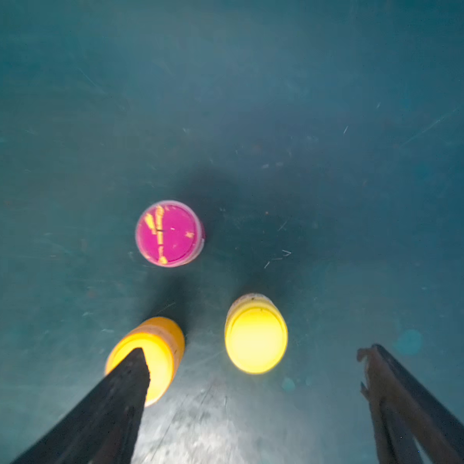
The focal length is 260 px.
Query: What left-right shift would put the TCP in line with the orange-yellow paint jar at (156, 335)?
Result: Approximately 5.0 cm left.
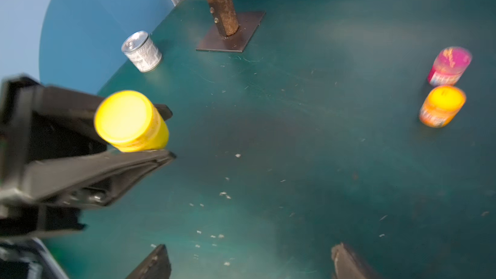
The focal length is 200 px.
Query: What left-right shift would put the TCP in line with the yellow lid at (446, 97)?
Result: Approximately 24.3 cm right.
